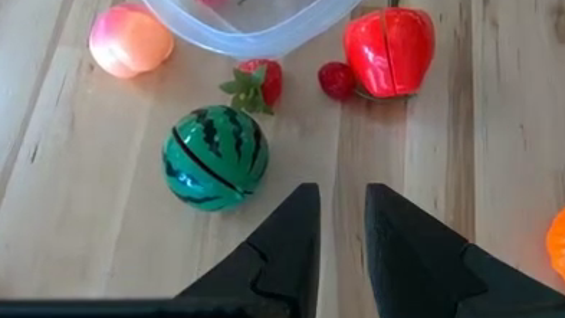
<question>Let's figure out how wide the striped green ball is.</question>
<answer>Around 55 millimetres</answer>
<question>What's the distance from my viewpoint to the strawberry at 255,88?</question>
<answer>Around 302 millimetres</answer>
